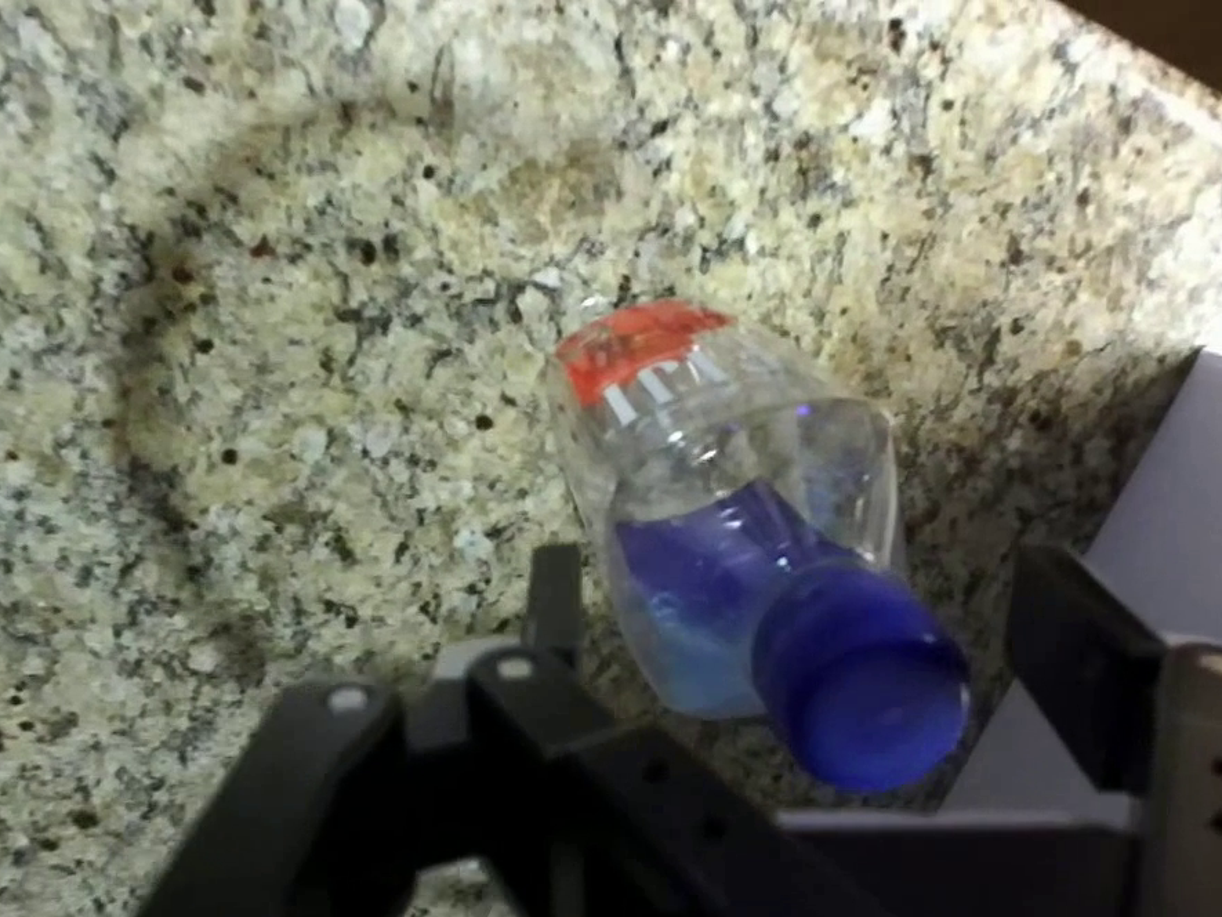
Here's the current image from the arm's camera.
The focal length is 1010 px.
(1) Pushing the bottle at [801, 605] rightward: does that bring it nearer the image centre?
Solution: no
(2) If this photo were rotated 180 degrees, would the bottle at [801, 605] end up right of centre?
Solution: no
